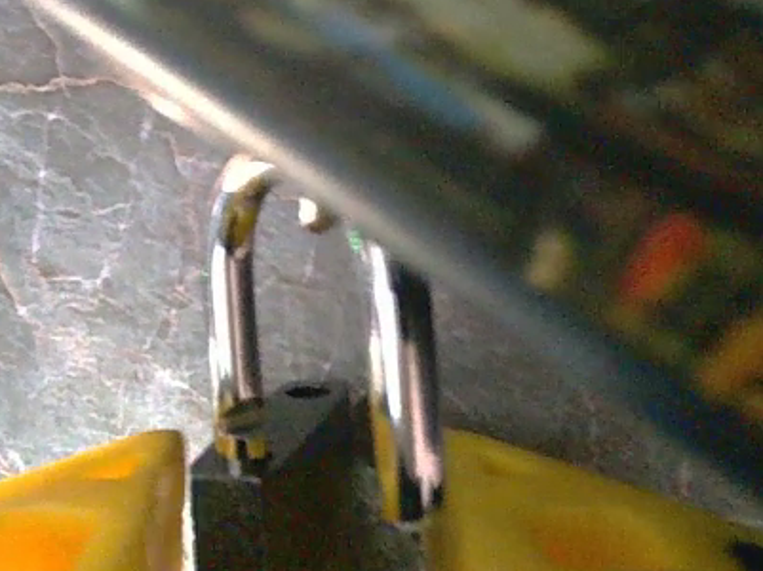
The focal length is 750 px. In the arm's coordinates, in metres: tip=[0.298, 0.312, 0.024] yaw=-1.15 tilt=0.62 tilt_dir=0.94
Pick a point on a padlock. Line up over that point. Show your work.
Padlock: pixel (274, 530)
Where the gripper would land: (309, 465)
Error right in the image ≈ 0.003 m
Error up in the image ≈ -0.001 m
Image right, in the arm's axes = (cos(yaw), sin(yaw)) = (cos(-1.15), sin(-1.15)) = (0.408, -0.913)
Image up, in the arm's axes = (-sin(yaw), cos(yaw)) = (0.913, 0.408)
Move = error right × image right + error up × image up = 0.003 × (0.408, -0.913) + (-0.001) × (0.913, 0.408) = (0.000, -0.003) m
Goal = tip + move = (0.298, 0.312) + (0.000, -0.003) = (0.298, 0.309) m
Distance to move = √(0.000² + (-0.003)²) = 0.003 m
Lined up before the move (within 0.02 m)? 0.003 < 0.02, so yes
